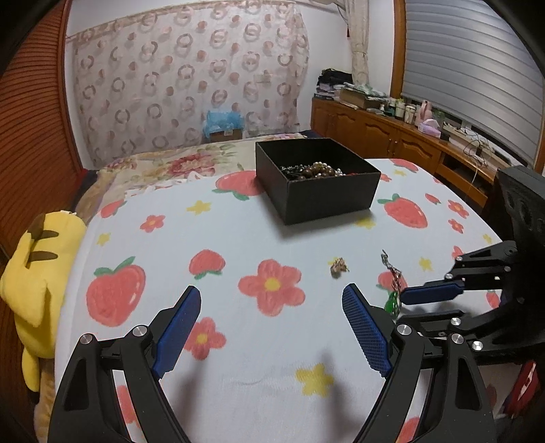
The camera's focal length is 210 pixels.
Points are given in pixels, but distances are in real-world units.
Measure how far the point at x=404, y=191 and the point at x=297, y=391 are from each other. 13.5 inches.
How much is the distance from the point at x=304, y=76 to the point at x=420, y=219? 86.3 inches.
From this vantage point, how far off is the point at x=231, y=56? 55.5 inches.
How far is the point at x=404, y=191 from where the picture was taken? 12.2 inches.
